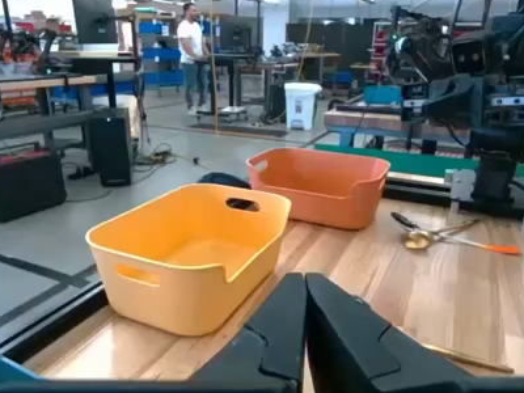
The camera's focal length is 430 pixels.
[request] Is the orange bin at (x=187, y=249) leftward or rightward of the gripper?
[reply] left
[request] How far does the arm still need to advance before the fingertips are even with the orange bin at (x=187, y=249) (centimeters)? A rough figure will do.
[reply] 39
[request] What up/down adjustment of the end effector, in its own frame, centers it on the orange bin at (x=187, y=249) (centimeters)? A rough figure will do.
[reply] 16 down
